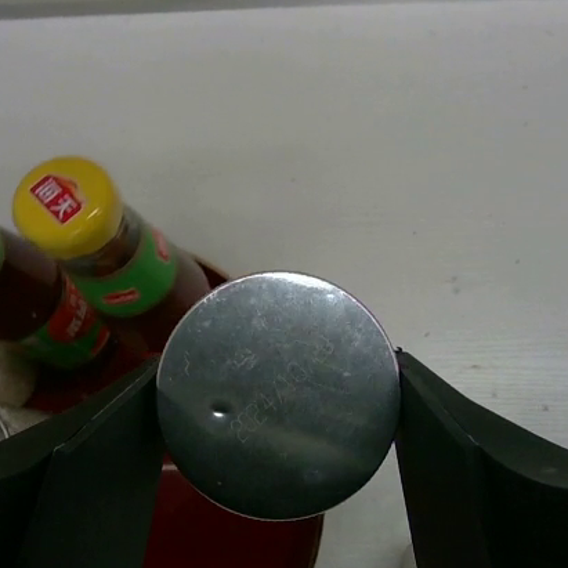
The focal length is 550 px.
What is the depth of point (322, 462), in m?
0.12
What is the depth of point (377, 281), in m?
0.36
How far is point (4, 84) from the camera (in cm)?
43.2
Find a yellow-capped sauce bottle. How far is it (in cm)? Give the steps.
Position in the image: (140, 282)
Edge pixels: (75, 281), (140, 217)
Apparent span = sqrt((140 - 75)^2 + (281 - 217)^2) = 91 px
Actual span: about 3.3 cm
Depth = focal length * actual span / apparent span = 550 * 3.3 / 91 = 19.9 cm
